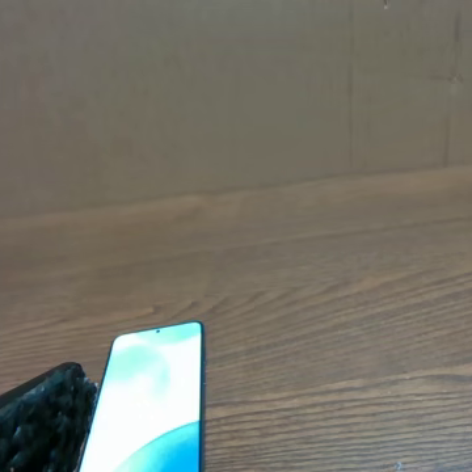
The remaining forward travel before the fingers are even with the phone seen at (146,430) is 4.8 inches.
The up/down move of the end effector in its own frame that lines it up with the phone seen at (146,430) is 6.4 inches down.
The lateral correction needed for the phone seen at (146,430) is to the left.
